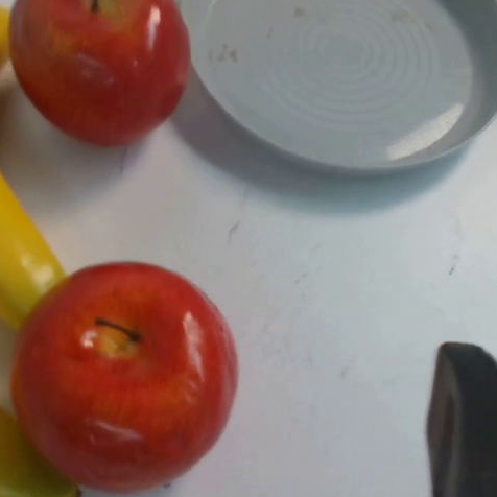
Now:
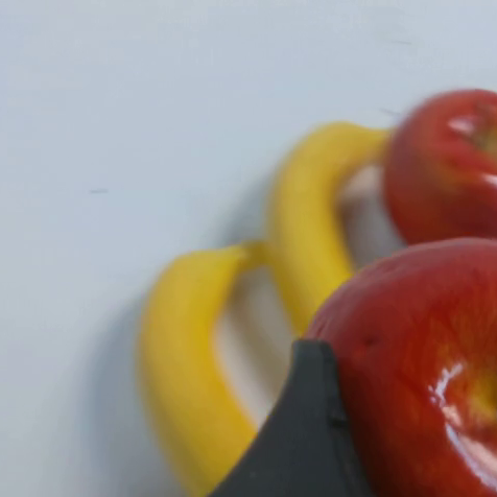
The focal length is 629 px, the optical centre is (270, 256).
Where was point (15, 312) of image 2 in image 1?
out of view
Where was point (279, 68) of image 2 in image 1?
out of view
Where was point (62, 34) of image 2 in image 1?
out of view
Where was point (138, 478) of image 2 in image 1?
out of view
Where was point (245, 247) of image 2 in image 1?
out of view
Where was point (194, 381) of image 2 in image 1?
out of view
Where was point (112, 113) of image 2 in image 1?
out of view
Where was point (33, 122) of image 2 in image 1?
out of view
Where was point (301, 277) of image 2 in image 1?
out of view
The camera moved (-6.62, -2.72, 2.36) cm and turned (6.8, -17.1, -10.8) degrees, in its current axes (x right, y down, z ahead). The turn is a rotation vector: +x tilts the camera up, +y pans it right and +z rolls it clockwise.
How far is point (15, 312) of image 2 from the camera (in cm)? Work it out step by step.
Same point in image 1: out of view, so can't triangulate
Depth ≈ 32.2 cm
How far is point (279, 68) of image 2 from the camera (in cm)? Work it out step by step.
Same point in image 1: out of view, so can't triangulate
Depth ≈ 39.9 cm
